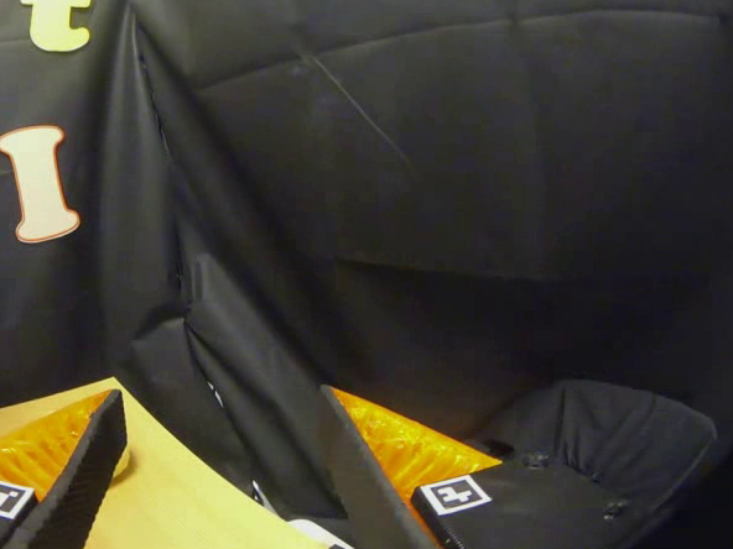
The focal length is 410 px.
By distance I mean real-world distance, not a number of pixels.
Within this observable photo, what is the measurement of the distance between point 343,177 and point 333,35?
0.26 m

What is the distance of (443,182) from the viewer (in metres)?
0.52

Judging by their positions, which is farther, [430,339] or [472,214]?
[430,339]

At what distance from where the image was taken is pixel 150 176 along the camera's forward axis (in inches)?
33.59

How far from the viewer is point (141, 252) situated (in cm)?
87.8

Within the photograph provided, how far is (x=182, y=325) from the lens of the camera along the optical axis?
970mm

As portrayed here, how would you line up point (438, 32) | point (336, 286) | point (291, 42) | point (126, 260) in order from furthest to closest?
point (126, 260) → point (336, 286) → point (291, 42) → point (438, 32)

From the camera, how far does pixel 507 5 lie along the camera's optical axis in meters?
0.37

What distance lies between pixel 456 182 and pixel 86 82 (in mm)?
930

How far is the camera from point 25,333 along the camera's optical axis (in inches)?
25.70

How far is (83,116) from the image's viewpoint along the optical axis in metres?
0.72

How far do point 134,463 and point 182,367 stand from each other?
476mm

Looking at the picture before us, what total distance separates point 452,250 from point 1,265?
2.947 ft

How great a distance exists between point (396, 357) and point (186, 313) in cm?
60.3

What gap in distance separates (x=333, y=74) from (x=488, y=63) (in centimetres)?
24.4

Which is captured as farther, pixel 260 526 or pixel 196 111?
pixel 196 111

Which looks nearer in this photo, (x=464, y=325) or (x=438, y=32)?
(x=438, y=32)

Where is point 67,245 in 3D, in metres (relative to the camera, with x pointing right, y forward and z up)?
(-0.700, 0.736, 0.065)

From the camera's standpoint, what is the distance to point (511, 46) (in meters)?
0.40

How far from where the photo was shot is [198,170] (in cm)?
79.6

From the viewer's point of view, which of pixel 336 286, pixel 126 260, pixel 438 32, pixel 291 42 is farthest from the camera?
pixel 126 260

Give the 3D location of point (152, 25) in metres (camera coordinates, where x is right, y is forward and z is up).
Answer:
(-0.492, 0.716, 0.740)

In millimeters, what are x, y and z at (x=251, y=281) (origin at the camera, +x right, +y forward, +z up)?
(-255, 859, -19)
